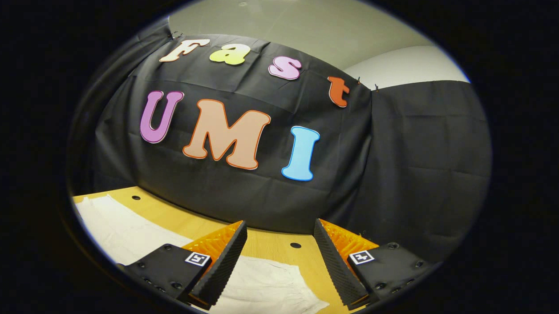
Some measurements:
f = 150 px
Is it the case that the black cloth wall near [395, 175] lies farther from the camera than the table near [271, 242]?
yes
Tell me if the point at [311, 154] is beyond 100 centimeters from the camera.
no
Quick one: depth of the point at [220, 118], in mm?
approx. 577 millimeters
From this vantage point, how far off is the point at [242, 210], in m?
approx. 0.633 meters
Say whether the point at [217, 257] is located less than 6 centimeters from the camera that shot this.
no
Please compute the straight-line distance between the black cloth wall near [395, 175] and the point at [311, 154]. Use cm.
approx. 60.5 centimeters
